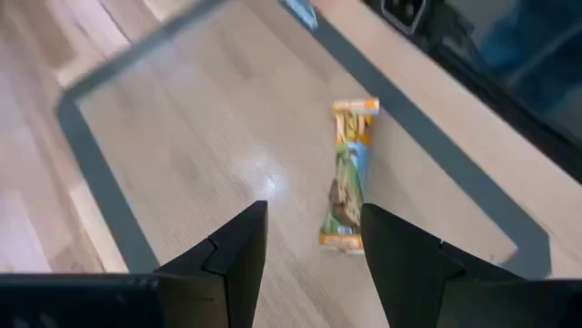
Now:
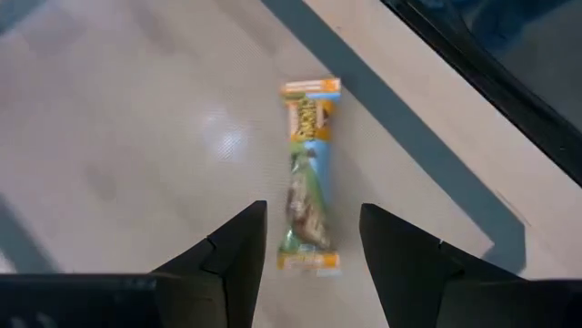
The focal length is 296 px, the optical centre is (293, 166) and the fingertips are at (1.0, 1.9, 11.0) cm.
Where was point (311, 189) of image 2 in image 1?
[351, 181]
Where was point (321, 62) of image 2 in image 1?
[364, 88]
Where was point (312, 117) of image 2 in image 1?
[355, 126]
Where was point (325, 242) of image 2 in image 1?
[359, 226]
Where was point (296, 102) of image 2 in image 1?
[342, 113]
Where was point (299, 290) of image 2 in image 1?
[335, 270]
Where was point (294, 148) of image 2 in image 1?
[339, 149]
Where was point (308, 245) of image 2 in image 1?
[345, 227]
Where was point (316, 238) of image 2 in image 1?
[353, 221]
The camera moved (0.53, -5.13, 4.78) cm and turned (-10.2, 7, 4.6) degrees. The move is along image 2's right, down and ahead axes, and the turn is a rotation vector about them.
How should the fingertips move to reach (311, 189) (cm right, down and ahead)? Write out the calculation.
In image 1: (351, 181)
Lens distortion: small
Corrected for the turn = (351, 181) rotated by (10.2, -7, -4.6) degrees = (313, 125)
Disparity in y = 125 − 189 = -64 px
Pixels from centre = 125 − 166 = -41 px
Depth = (focal length × move down − pixels from centre × move ahead) ÷ disparity = (296 × (-5.13) − (-41) × 4.78) ÷ (-64) = (-1518.48 − (-195.98)) ÷ (-64) = -1322.5 ÷ (-64) = 20.7 cm
Right of the camera = (x − centre x) × depth ÷ focal length = (311 − 293) × 20.7 ÷ 296 = 1.3 cm
Down from the camera = (y − centre y) × depth ÷ focal length = (189 − 166) × 20.7 ÷ 296 = 1.6 cm
From the fingertips = (right, down, depth) − fingertips = (1.3, 1.6, 20.7) − (1.0, 1.9, 11.0) = (0.3, -0.3, 9.7) cm
Between the fingers? no
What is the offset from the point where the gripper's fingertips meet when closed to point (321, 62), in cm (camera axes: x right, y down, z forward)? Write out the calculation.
In image 1: (364, 88)
Lens distortion: small
Corrected for the turn = (364, 88) rotated by (10.2, -7, -4.6) degrees = (321, 26)
Disparity in y = 26 − 62 = -36 px
Pixels from centre = 26 − 166 = -140 px
Depth = (focal length × move down − pixels from centre × move ahead) ÷ disparity = (296 × (-5.13) − (-140) × 4.78) ÷ (-36) = (-1518.48 − (-669.2)) ÷ (-36) = -849.28 ÷ (-36) = 23.6 cm
Right of the camera = (x − centre x) × depth ÷ focal length = (321 − 293) × 23.6 ÷ 296 = 2.2 cm
Down from the camera = (y − centre y) × depth ÷ focal length = (62 − 166) × 23.6 ÷ 296 = -8.3 cm
From the fingertips = (right, down, depth) − fingertips = (2.2, -8.3, 23.6) − (1.0, 1.9, 11.0) = (1.2, -10.2, 12.6) cm
Between the fingers? no
